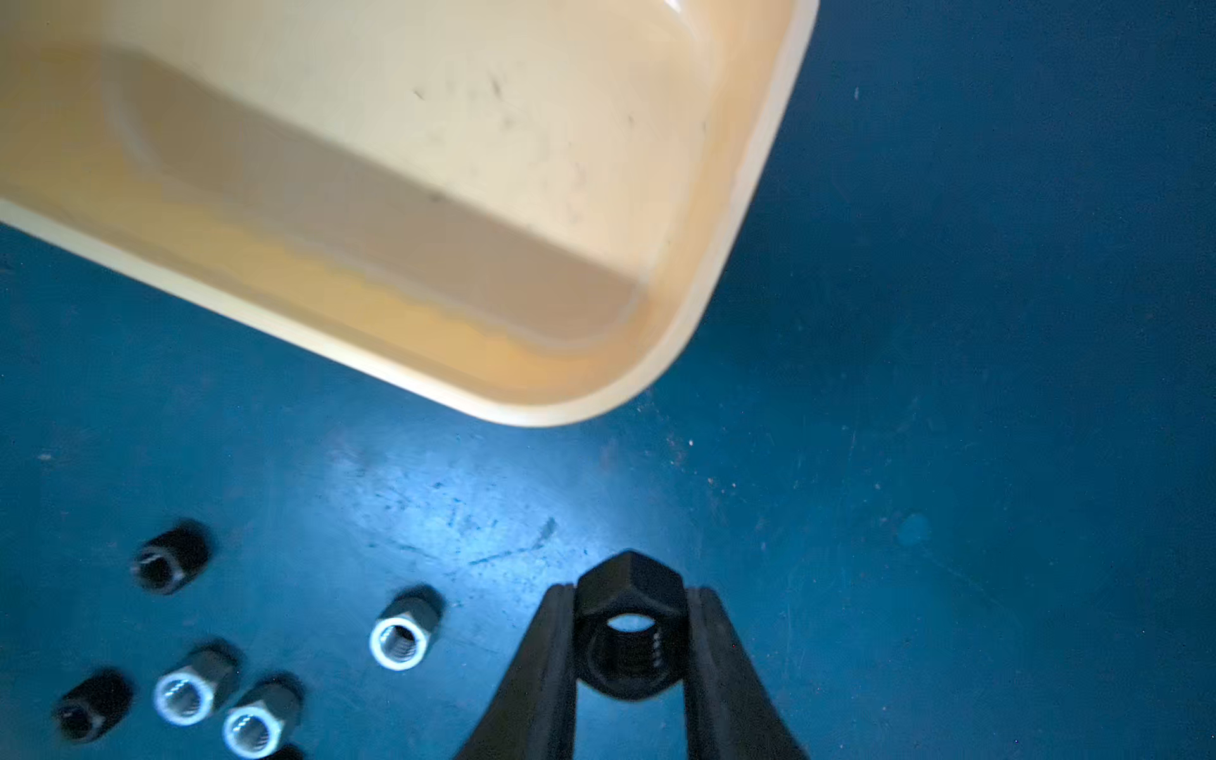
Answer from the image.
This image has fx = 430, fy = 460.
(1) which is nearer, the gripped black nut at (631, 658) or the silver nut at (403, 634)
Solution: Should be the gripped black nut.
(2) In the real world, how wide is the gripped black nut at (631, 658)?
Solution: The gripped black nut at (631, 658): about 2.2 centimetres.
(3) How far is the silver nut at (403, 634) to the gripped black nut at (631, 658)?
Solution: Around 15.7 centimetres.
